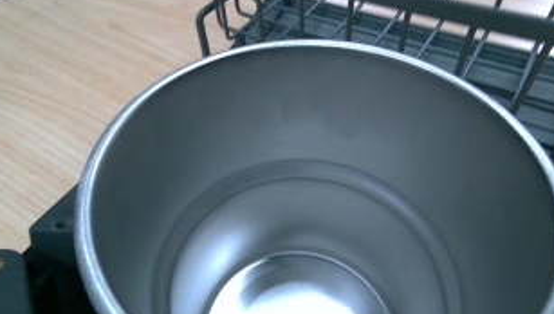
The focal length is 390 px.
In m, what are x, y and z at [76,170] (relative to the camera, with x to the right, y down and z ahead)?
(-0.127, 0.009, 0.245)

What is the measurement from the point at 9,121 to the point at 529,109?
1.115ft

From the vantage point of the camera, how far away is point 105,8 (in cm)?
38.6

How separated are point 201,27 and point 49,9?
0.807 ft

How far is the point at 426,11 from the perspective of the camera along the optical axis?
16.0 cm

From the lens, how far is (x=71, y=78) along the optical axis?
1.019 ft

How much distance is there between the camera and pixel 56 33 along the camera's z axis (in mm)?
360

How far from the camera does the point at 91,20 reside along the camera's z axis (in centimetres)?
37.1

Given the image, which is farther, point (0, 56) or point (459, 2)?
point (0, 56)

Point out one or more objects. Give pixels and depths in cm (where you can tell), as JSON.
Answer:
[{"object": "basket", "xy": [464, 13], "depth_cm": 15.3}, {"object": "cup", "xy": [327, 210]}]

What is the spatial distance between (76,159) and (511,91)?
0.259 m

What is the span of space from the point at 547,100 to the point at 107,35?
0.341 metres

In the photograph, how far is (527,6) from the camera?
1.122ft

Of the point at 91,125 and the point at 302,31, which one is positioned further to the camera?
the point at 91,125

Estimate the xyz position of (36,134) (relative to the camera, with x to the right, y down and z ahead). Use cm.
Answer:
(-16.9, -1.6, 26.9)

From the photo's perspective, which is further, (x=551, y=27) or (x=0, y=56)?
(x=0, y=56)

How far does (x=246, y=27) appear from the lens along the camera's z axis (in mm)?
263

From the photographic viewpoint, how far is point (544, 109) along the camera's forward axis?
0.214m
